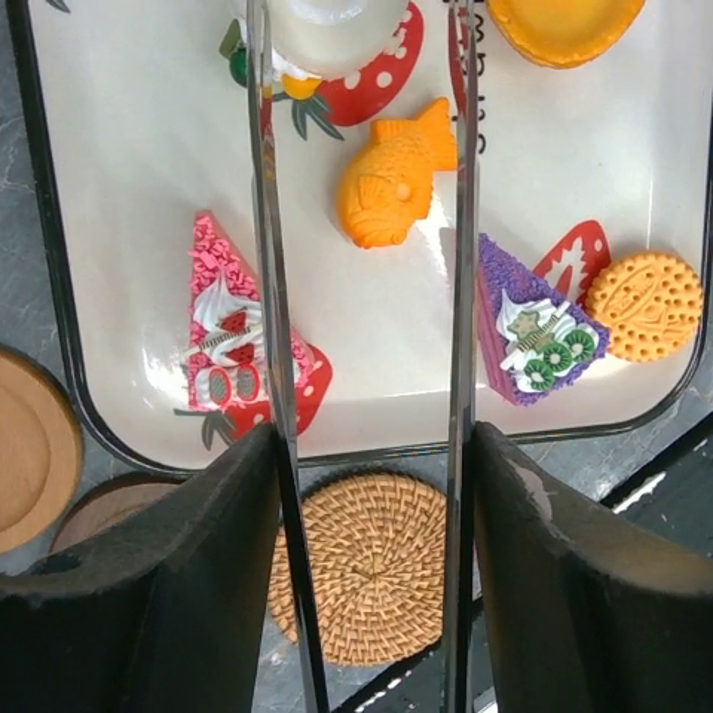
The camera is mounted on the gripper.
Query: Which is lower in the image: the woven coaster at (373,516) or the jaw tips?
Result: The woven coaster at (373,516) is lower in the image.
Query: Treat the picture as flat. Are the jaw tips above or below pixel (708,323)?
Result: In the picture, the jaw tips are below pixel (708,323).
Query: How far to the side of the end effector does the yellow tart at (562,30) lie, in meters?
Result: Seen from the wrist camera, the yellow tart at (562,30) is offset from the fingertips by 0.069m right.
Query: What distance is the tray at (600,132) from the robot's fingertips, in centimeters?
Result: Right now, the tray at (600,132) is 18.8cm from the gripper tips.
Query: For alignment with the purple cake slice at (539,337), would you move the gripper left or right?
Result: Relative to my fingers, the purple cake slice at (539,337) is on my right.
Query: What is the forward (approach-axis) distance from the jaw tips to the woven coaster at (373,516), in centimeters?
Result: Only counting the approach direction, the woven coaster at (373,516) is forward of the fingertip plane by 4.7cm.
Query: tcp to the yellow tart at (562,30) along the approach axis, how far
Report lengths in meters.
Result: In the pointing direction, the distance still to close between the jaws and the yellow tart at (562,30) is 0.159m.
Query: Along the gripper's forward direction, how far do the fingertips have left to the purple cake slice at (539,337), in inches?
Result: The purple cake slice at (539,337) lies ahead of the gripper tips, along the gripper axis, by 3.1in.
